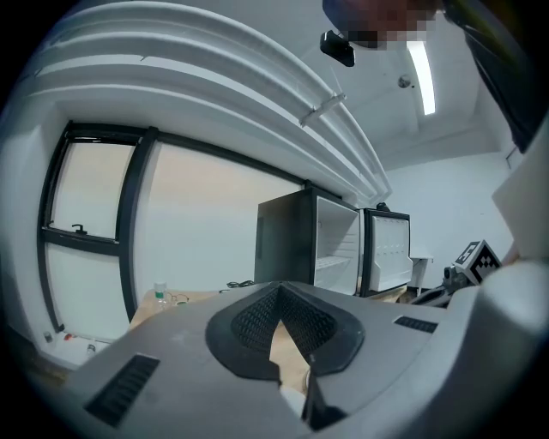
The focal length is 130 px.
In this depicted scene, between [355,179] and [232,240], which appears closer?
[232,240]

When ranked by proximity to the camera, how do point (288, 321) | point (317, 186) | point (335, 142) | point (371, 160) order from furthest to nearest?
point (317, 186), point (371, 160), point (335, 142), point (288, 321)

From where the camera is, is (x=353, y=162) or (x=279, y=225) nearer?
(x=279, y=225)

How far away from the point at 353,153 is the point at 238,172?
49.50 inches

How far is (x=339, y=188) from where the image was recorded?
5.737 feet

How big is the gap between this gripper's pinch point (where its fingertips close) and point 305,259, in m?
0.276

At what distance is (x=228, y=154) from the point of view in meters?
1.027

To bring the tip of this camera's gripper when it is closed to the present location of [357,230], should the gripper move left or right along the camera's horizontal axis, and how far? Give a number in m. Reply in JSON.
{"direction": "right", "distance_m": 0.404}

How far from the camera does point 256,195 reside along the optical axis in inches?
47.06

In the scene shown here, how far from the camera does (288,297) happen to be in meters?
0.094

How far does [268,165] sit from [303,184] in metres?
0.534

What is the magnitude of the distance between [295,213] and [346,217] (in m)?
0.378

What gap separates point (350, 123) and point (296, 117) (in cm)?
46.0

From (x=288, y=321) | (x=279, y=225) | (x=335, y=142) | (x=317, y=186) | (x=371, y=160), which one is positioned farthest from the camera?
(x=317, y=186)

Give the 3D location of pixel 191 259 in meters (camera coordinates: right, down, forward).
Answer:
(-0.624, 0.297, 0.832)

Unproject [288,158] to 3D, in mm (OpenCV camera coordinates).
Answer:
(113, -574, 1147)

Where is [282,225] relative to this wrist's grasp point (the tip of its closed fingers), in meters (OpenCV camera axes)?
(0.014, -0.032, 0.359)

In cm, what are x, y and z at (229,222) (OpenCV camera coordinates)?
(-38.7, 2.8, 102.7)

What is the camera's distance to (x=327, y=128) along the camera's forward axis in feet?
3.093

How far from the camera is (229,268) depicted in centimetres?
98.7

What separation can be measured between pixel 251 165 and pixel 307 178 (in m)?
0.721

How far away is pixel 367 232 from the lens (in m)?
0.563

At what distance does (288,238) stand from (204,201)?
80.1 centimetres

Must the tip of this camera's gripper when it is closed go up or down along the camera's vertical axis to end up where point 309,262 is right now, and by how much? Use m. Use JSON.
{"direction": "down", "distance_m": 0.073}

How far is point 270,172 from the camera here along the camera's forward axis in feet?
4.246

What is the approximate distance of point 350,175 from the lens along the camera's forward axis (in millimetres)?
1700

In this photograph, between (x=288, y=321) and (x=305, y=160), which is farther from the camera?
(x=305, y=160)
